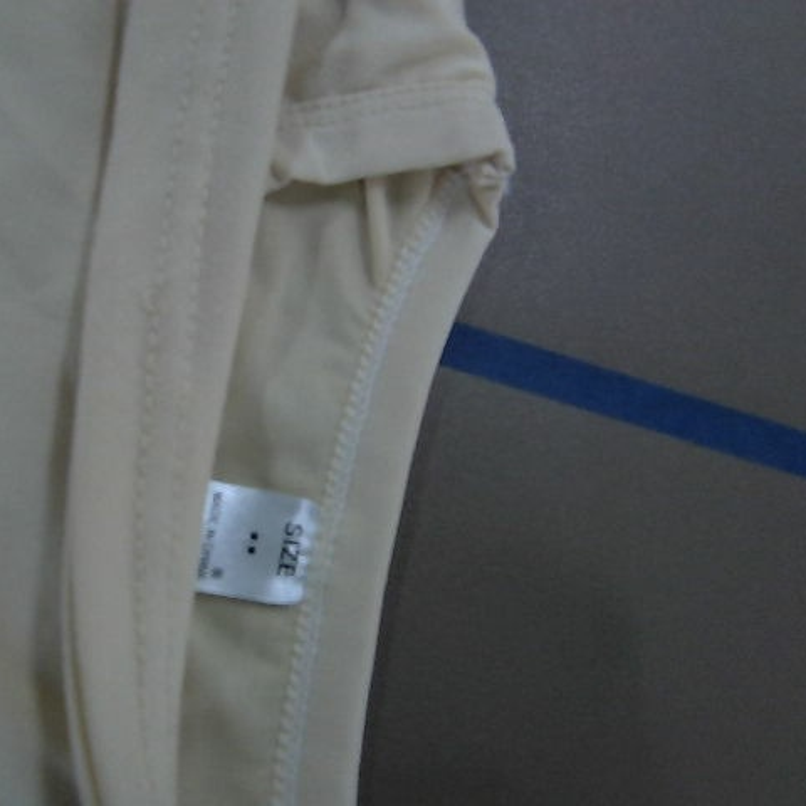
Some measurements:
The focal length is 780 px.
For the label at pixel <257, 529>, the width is 2.1 centimetres.
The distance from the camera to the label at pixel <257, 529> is 14.7 centimetres.
